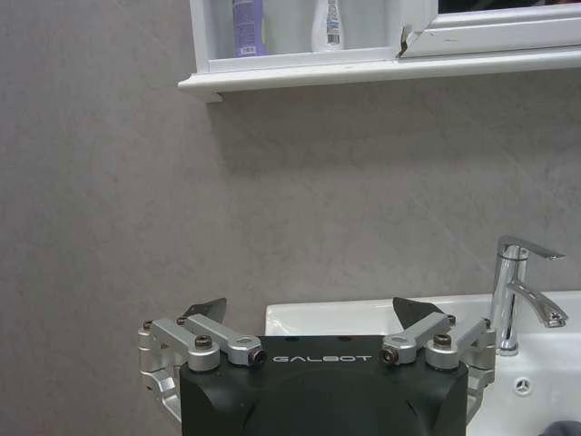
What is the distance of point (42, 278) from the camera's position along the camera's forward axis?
0.677 m

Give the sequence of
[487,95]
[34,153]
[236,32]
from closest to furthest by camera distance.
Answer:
1. [236,32]
2. [487,95]
3. [34,153]

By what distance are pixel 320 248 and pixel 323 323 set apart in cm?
13.3

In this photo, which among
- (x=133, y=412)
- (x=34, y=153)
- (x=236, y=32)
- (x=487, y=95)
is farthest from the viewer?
(x=133, y=412)

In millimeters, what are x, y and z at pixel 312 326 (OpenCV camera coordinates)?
(37, 183, 630)

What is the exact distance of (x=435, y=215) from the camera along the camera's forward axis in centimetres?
62.5

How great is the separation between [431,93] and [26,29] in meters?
0.675

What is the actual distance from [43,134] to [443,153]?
2.273 feet

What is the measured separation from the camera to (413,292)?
656mm

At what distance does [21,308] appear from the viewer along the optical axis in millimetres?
692

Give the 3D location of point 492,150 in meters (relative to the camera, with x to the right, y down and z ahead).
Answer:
(0.338, -0.121, 0.599)

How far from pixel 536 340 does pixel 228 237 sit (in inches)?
22.24

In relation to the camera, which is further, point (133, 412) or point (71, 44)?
point (133, 412)

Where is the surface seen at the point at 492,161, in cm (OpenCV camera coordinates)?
(34.0, -10.4, 60.3)

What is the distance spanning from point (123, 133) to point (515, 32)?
60.6cm

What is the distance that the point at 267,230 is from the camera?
64.0 centimetres

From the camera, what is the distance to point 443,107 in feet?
1.929

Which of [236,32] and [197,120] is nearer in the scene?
[236,32]

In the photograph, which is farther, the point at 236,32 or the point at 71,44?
the point at 71,44

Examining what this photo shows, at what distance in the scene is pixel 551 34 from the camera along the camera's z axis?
1.500 feet

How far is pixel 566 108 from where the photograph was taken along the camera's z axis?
1.909ft

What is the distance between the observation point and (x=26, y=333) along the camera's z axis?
70.3cm

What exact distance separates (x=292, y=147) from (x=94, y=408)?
666mm
